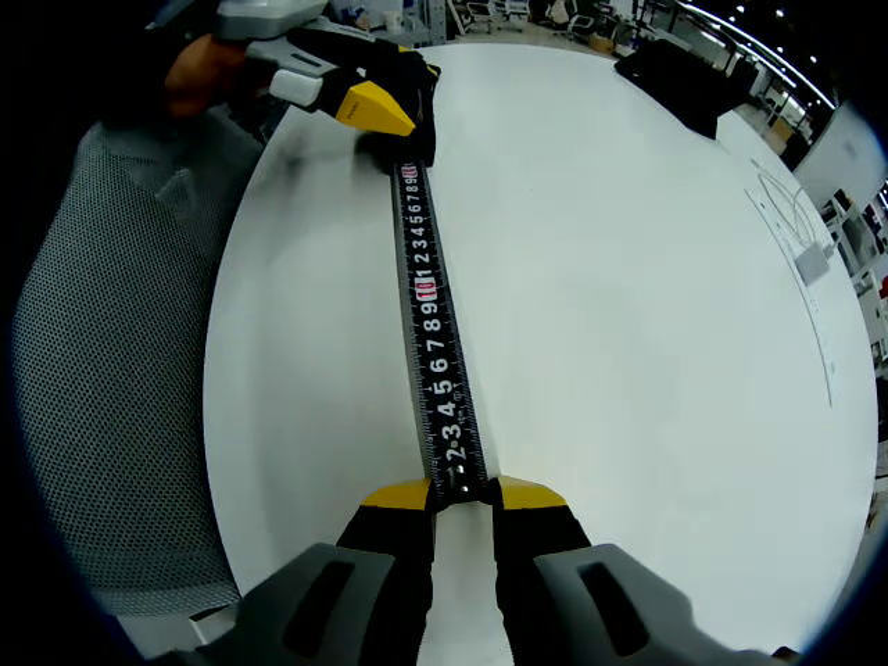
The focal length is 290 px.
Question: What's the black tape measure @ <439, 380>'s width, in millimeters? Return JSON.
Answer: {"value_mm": 26}

